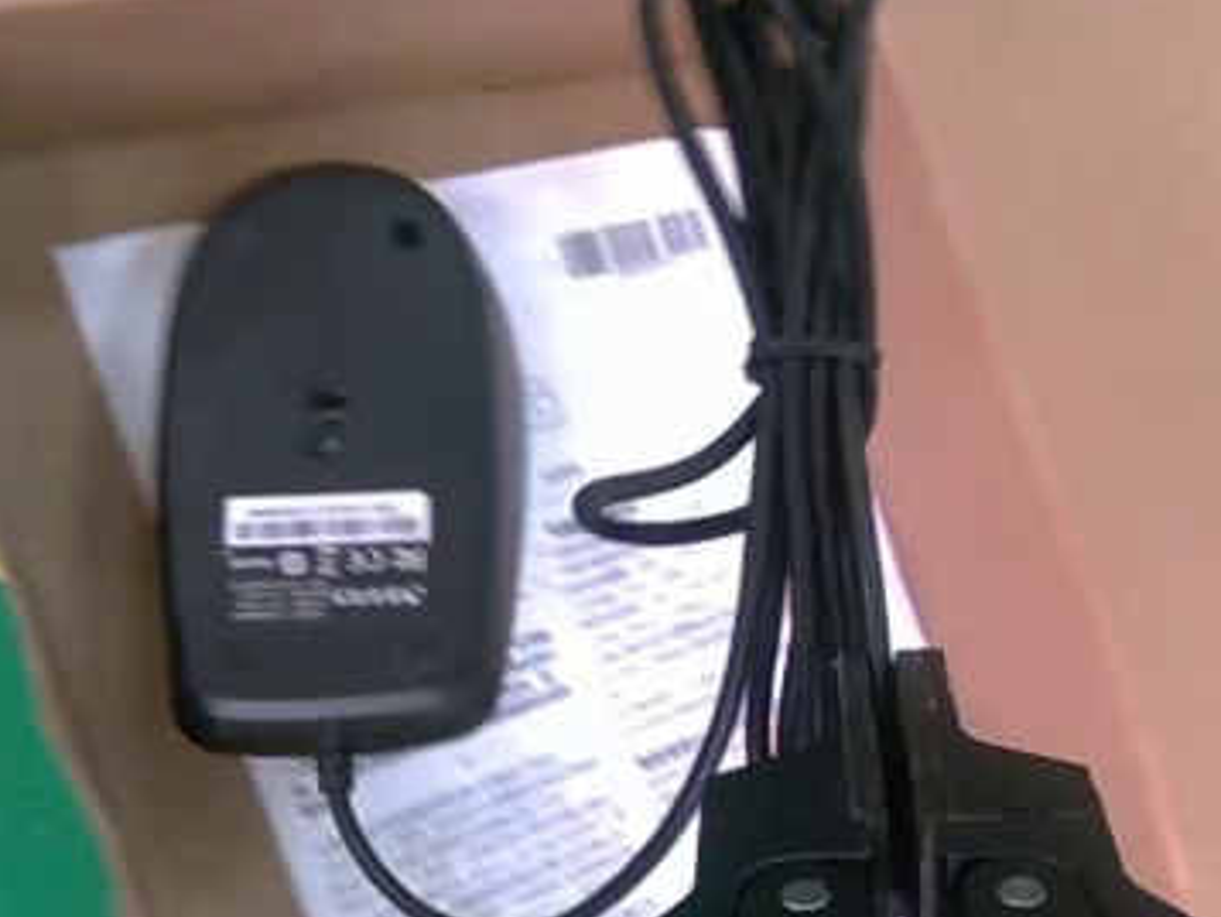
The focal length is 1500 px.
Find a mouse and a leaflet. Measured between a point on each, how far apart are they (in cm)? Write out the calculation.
Mouse: at (336, 467), depth ≈ 26.1 cm
Leaflet: at (648, 227), depth ≈ 32.6 cm
Difference across the image ≈ 7.8 cm
Depth difference = 32.6 − 26.1 = 6.5 cm
Total distance = √(difference across the image² + depth difference²) = √(7.8² + 6.5²) = 10.2 cm
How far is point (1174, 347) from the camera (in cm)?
31.8
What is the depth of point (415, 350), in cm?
27.0
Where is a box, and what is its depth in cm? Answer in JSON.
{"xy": [15, 22], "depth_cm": 22.5}
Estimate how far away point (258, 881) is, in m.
0.267
